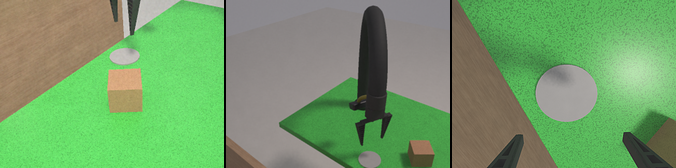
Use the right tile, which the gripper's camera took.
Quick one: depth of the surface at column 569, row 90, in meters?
It's about 0.206 meters away.
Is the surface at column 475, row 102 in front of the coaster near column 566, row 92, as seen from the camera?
No
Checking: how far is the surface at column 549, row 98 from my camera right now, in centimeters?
Roughly 21.0 centimeters from the viewpoint.
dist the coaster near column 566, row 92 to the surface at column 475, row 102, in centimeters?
roughly 51.1 centimeters
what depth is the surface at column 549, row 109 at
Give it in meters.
About 0.215 meters from the camera.
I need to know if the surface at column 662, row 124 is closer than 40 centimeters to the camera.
Yes
